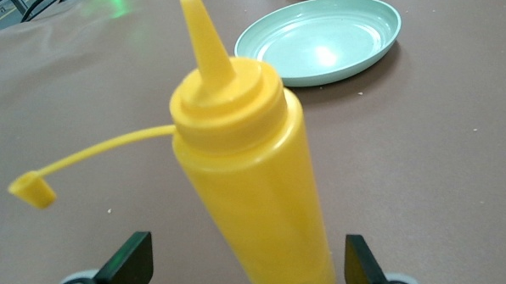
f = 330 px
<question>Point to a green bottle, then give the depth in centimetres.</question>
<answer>This image doesn't seem to have a green bottle in it.</answer>
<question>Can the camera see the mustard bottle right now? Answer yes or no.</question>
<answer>Yes</answer>
